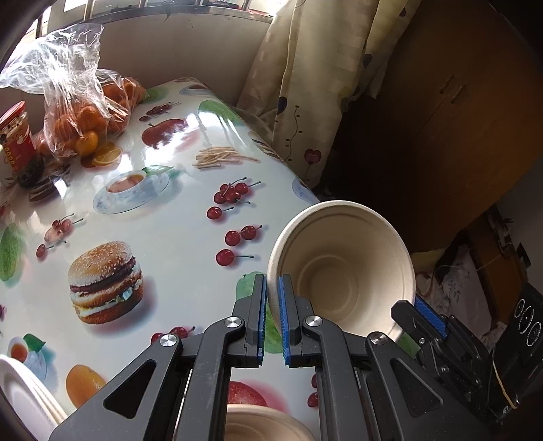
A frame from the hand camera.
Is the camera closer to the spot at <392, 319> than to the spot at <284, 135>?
Yes.
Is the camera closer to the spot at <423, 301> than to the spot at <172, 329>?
Yes.
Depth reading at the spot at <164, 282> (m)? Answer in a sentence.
The spot at <164, 282> sits 0.185 metres from the camera.
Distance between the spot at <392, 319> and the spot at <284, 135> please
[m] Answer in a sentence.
The direct distance between the spot at <392, 319> and the spot at <284, 135> works out to 0.423 metres.
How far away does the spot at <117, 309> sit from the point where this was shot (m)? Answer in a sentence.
The spot at <117, 309> lies at roughly 0.152 metres from the camera.
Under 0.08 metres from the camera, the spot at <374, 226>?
No.
